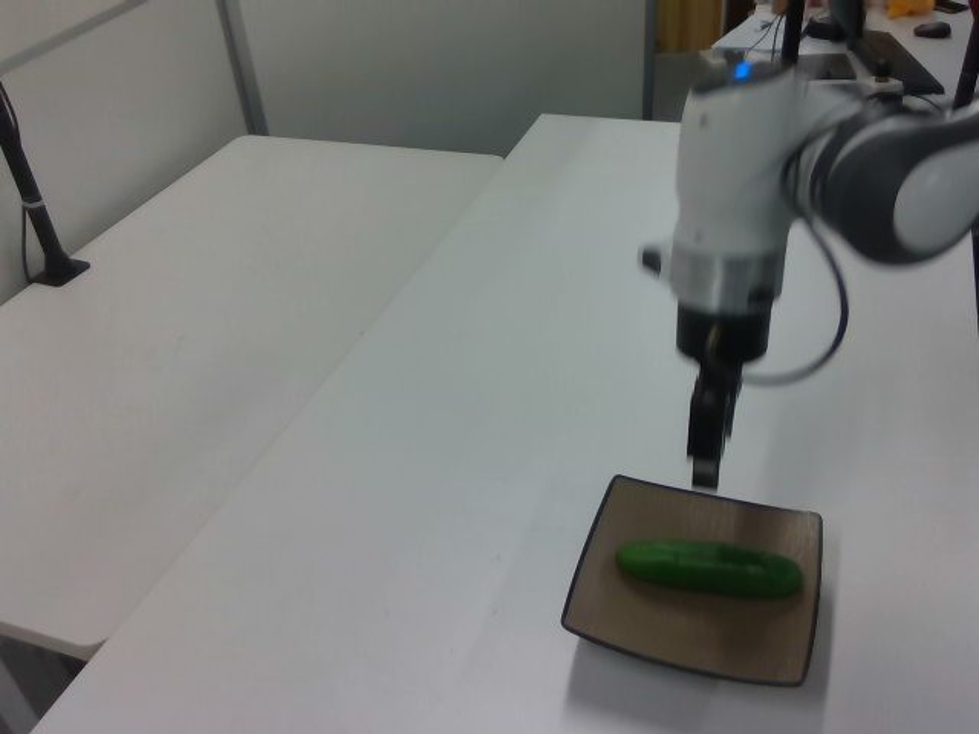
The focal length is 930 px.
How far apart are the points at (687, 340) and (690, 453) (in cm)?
9.2
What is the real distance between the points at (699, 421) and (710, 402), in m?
0.020
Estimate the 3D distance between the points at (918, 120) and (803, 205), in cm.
10.9
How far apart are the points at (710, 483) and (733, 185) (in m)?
0.254
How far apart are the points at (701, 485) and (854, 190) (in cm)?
28.2
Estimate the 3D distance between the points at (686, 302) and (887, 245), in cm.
17.6
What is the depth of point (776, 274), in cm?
72.0
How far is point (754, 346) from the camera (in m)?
0.749
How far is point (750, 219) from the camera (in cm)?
69.0
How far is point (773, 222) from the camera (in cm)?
69.8
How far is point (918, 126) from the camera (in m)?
0.612
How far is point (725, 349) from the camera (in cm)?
74.5
